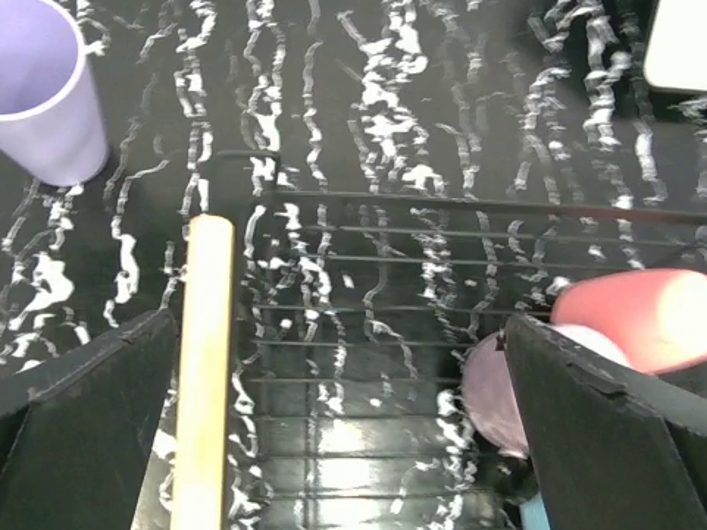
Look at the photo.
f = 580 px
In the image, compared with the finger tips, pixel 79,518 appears lower.
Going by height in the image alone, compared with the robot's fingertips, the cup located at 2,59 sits higher.
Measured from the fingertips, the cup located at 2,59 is 14 in away.
